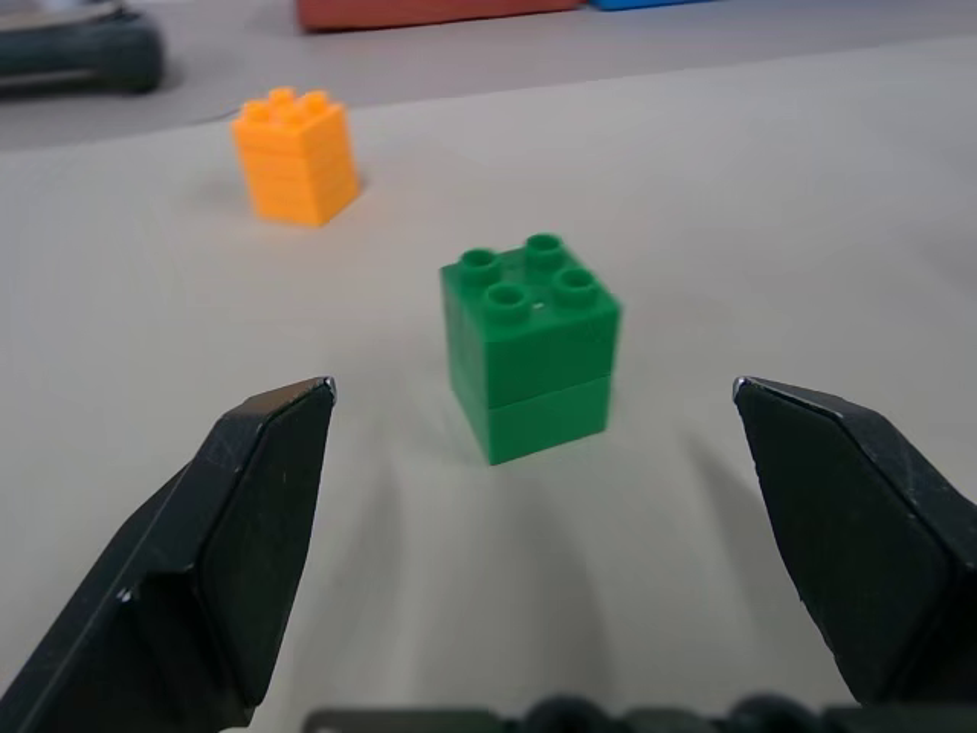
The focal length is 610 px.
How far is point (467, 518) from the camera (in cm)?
13.0
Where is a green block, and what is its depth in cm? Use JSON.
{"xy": [530, 319], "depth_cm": 12.7}
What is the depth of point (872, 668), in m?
0.07
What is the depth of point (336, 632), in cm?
11.2
